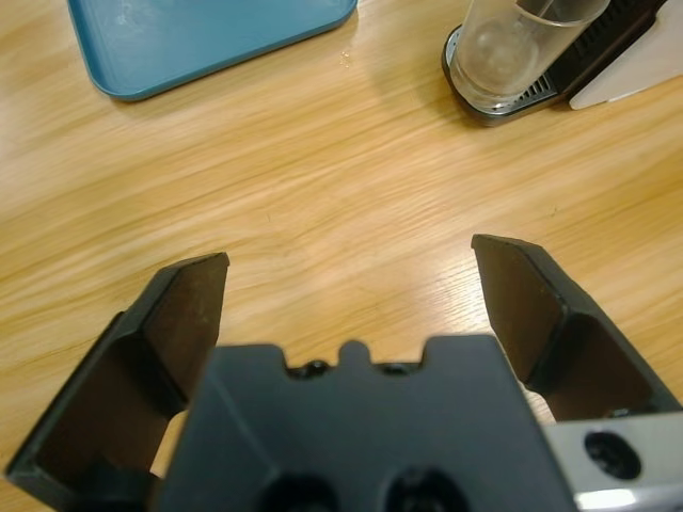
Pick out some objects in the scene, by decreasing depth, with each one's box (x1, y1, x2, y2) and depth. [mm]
1. blue plastic tray: [68, 0, 356, 100], 266 mm
2. clear glass cup: [450, 0, 609, 110], 196 mm
3. black coffee machine: [442, 0, 679, 126], 182 mm

